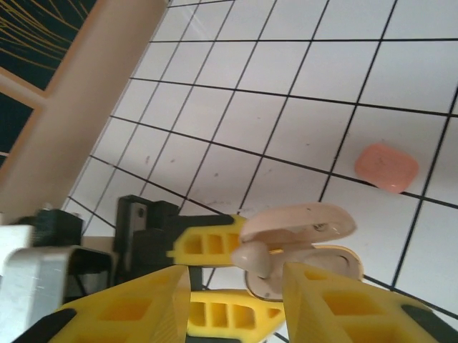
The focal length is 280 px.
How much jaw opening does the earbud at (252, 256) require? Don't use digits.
seventeen millimetres
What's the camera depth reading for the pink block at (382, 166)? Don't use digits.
three hundred eight millimetres
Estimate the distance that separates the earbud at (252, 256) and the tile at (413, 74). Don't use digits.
three hundred forty-seven millimetres
